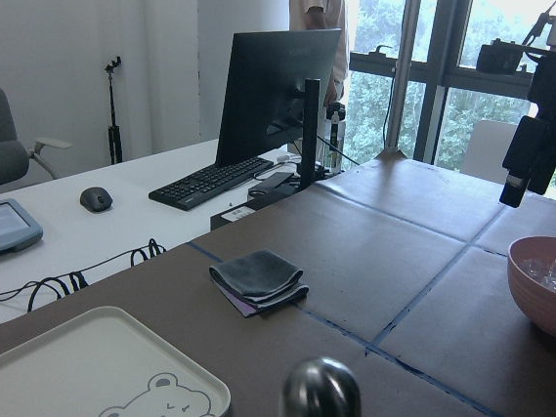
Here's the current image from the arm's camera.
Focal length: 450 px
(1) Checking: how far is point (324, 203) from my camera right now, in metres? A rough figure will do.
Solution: Estimated at 1.06 metres.
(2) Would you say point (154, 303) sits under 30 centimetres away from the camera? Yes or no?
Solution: no
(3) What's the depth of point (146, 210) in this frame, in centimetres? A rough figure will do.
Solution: About 122 centimetres from the camera.
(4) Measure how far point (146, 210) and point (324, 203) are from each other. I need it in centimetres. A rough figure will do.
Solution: roughly 49 centimetres
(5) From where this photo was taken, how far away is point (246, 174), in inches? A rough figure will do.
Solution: The depth is 57 inches.
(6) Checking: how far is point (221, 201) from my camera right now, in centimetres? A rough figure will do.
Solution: Its depth is about 128 centimetres.
